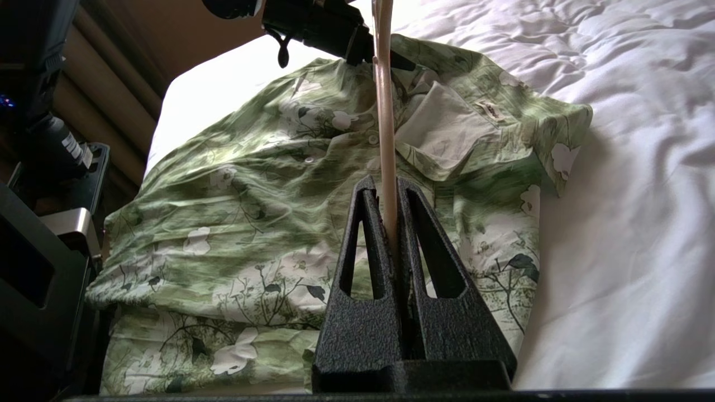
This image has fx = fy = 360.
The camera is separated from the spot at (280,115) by five hundred forty-seven millimetres.
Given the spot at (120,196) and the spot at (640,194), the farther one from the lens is the spot at (120,196).
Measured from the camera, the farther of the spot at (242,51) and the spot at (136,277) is the spot at (242,51).
